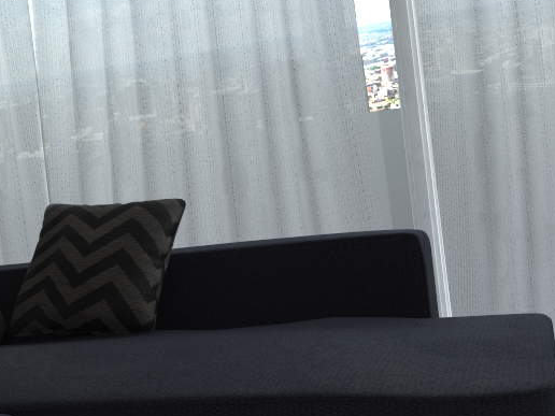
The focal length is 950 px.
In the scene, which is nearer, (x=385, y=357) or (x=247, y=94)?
(x=385, y=357)

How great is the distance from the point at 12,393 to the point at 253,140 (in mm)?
1568

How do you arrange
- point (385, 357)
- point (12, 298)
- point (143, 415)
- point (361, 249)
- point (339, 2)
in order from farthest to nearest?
point (339, 2), point (12, 298), point (361, 249), point (385, 357), point (143, 415)

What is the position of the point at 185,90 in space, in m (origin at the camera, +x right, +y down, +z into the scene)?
(-0.30, -0.38, 3.06)

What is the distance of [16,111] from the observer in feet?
10.6

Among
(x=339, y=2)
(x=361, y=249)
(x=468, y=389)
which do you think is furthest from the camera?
(x=339, y=2)

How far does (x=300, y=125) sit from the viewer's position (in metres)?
2.93

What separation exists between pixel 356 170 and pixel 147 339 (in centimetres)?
112

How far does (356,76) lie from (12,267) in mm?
1178

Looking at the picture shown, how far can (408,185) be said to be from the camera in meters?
3.01

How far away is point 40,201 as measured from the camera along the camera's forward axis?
3.21 metres

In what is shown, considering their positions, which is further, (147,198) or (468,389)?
(147,198)

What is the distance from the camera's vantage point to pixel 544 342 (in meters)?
1.74

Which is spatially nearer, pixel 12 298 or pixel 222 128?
pixel 12 298

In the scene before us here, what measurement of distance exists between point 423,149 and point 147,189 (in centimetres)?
88

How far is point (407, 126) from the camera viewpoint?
9.77 ft

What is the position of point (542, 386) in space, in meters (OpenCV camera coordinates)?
(0.38, 0.26, 1.41)

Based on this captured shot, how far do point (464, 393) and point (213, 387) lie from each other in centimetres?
39

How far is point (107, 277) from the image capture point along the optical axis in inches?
88.8

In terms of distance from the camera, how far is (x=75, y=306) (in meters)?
2.24

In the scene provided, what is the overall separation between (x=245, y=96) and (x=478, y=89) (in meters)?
0.73

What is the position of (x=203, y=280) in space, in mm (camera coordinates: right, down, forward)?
(-186, 181, 2381)

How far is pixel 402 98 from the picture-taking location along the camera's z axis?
2.98 metres
